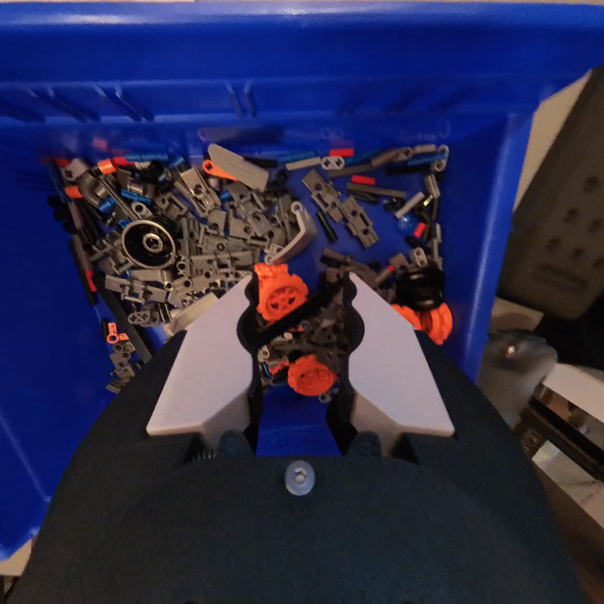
Input: Of the blue bin seen at 294,65 and the curved grey panel seen at 299,235, which lies nearer to the camera?
Output: the blue bin
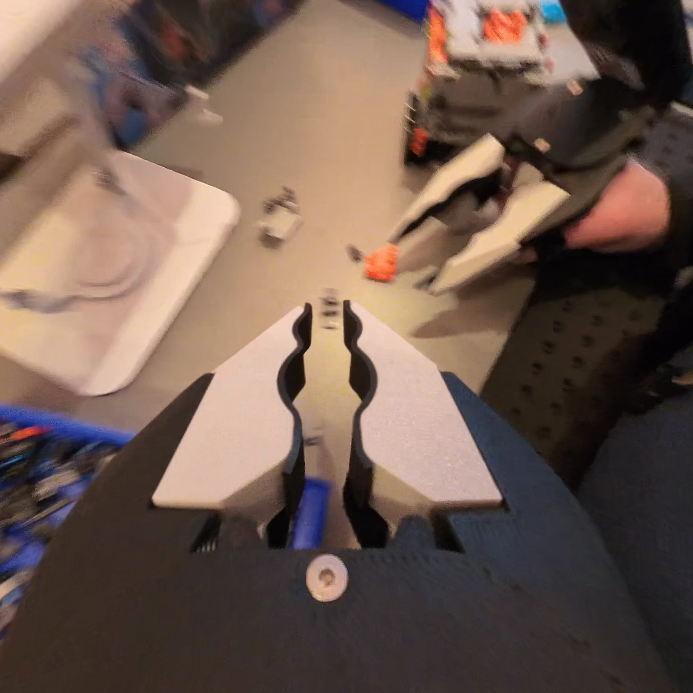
Input: Of the point at 31,600 and the grey-orange model seen at 481,69, which lies nearer to the camera?
Output: the point at 31,600
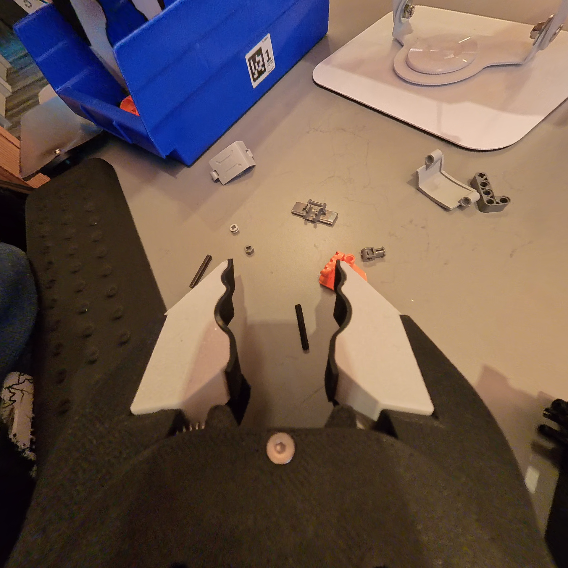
Input: Of the point at 230,10 and the grey table seen at 399,292, which lies nearer to the camera?
Output: the grey table seen at 399,292
